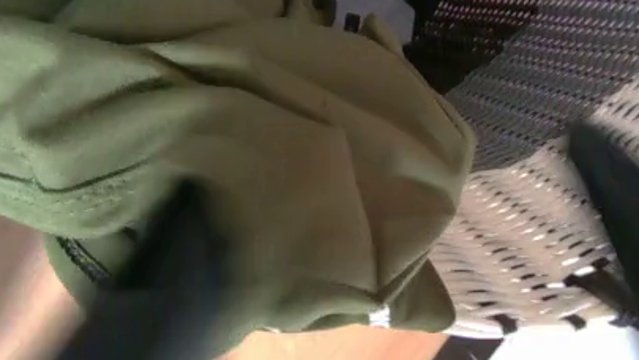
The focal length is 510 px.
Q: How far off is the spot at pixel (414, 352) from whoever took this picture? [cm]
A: approximately 80.7 centimeters
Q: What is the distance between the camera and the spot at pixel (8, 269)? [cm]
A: approximately 52.6 centimeters
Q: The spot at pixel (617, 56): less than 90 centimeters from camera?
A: yes
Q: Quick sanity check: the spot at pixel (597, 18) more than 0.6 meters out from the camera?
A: no
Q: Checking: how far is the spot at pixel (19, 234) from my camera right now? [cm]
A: approximately 51.6 centimeters
